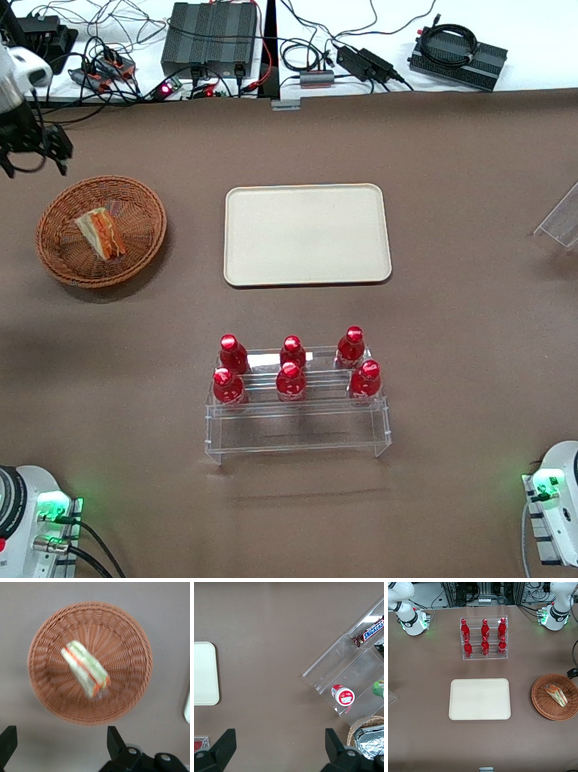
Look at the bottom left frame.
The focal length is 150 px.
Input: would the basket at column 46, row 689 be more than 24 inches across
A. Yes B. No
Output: B. No
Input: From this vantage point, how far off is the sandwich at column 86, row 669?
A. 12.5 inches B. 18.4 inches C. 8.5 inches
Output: A. 12.5 inches
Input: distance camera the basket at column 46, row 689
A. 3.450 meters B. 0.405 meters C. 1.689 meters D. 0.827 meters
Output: B. 0.405 meters
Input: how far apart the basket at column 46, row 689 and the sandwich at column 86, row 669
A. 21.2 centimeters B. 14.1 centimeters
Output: B. 14.1 centimeters
